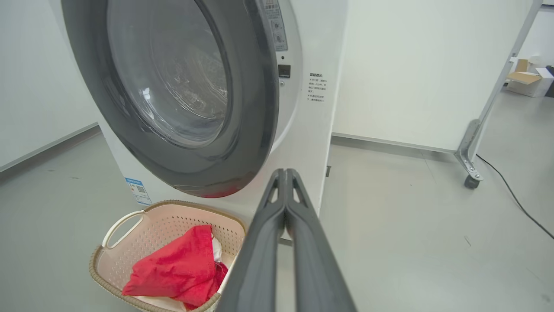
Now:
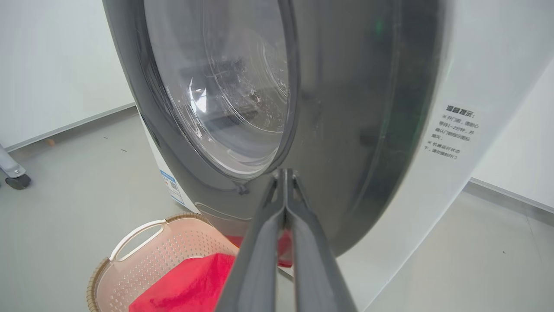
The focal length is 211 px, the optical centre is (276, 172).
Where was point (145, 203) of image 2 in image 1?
[111, 216]
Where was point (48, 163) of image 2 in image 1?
out of view
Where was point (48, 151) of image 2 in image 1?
out of view
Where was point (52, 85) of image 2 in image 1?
out of view
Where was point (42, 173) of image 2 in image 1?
out of view
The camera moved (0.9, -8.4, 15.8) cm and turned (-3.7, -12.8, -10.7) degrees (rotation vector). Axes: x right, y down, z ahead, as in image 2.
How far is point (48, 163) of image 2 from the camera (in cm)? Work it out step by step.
Same point in image 1: out of view, so can't triangulate
Estimated depth ≈ 77.8 cm
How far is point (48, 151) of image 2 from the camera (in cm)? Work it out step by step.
Same point in image 1: out of view, so can't triangulate
Estimated depth ≈ 84.7 cm
